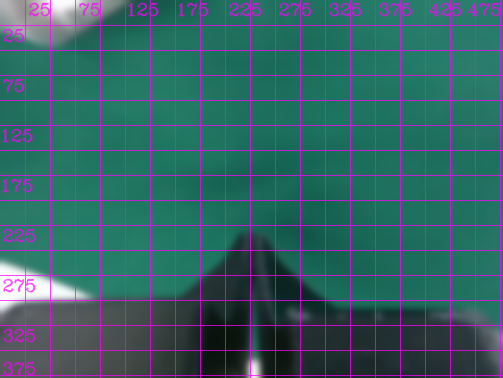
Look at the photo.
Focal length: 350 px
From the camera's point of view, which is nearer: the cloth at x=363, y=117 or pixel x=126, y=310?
I'd say pixel x=126, y=310.
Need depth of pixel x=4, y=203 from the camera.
About 19.2 centimeters.
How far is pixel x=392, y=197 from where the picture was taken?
14.9 centimeters or so.
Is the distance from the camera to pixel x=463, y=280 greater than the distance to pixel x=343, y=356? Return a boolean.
true
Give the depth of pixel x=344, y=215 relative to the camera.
Looks like 15.7 centimeters.
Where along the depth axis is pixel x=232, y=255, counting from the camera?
Pixel x=232, y=255 sits about 11.3 centimeters away.
